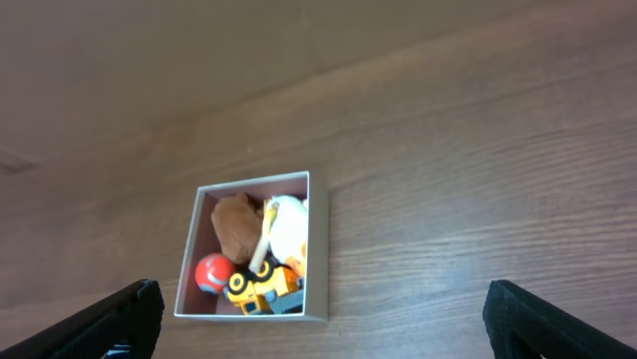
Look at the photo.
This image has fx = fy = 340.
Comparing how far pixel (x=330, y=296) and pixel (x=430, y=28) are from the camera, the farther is pixel (x=430, y=28).
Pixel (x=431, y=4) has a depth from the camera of 57.1 centimeters.
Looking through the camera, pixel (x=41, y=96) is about 69.1 centimeters away.
